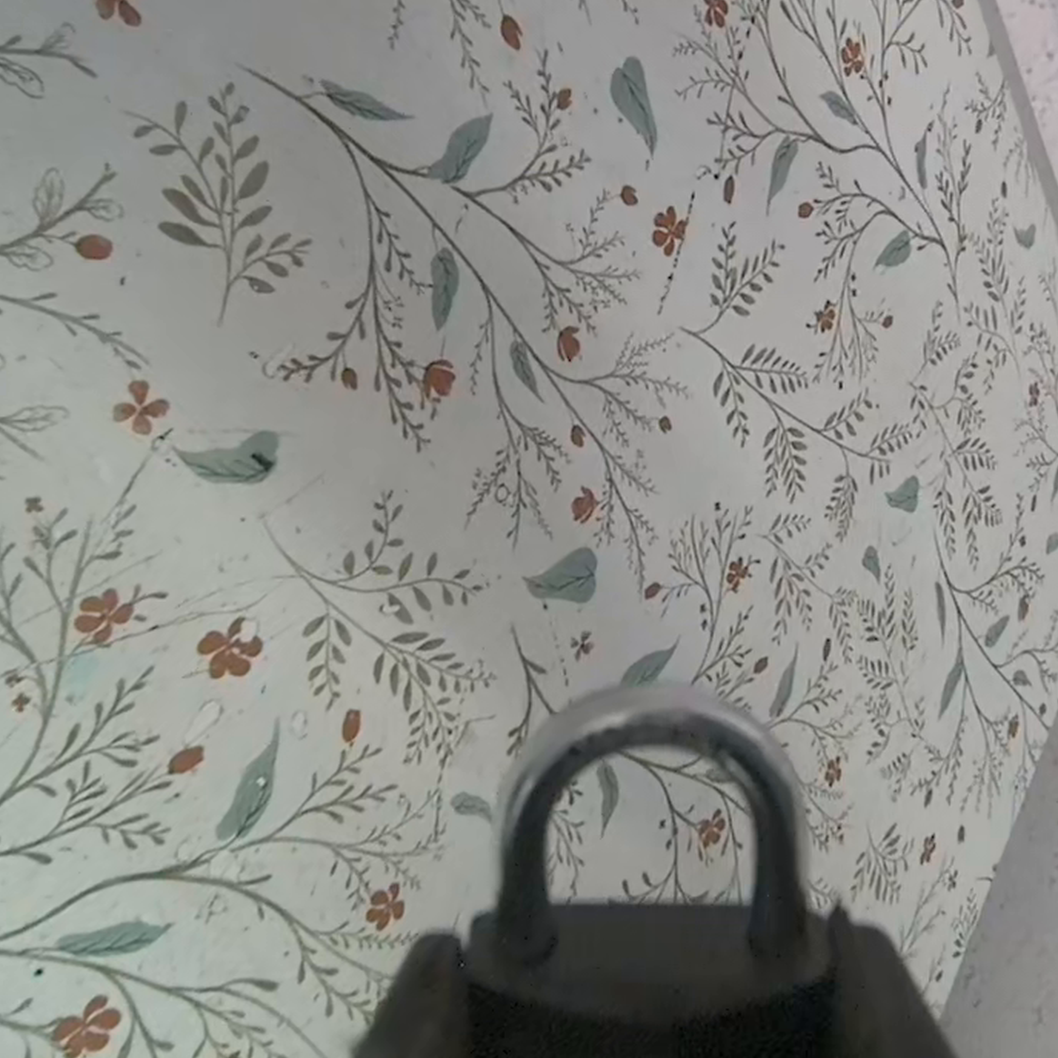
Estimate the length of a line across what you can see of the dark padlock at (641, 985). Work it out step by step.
Physical size ~ 2.9 cm
Endpoints: (469, 989), (830, 981)
Size in the image = sqrt((830 - 469)**2 + (989 - 981)**2) = 361 px
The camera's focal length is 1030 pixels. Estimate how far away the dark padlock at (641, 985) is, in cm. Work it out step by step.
Depth = focal length * physical size / size in the image = 1030 * 2.9 / 361 = 8.3 cm
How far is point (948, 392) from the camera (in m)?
0.550
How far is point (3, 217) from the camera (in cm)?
23.6
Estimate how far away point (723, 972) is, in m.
0.085
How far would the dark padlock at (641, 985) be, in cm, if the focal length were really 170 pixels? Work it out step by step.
Depth = focal length * physical size / size in the image = 170 * 2.9 / 361 = 1.4 cm
